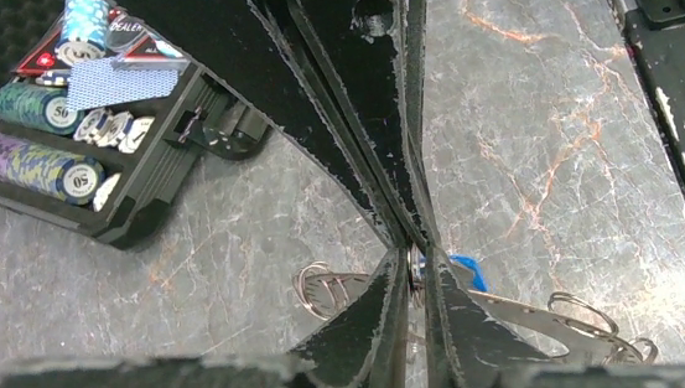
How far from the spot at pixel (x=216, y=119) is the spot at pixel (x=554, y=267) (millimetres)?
Looks like 302 mm.
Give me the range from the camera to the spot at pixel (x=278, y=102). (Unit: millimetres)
It's 115 mm away.
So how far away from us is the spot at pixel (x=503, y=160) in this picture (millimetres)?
The spot at pixel (x=503, y=160) sits about 383 mm away.
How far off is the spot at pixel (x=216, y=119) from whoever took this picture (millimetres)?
Around 475 mm.
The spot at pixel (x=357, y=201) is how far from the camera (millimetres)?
That's 137 mm.
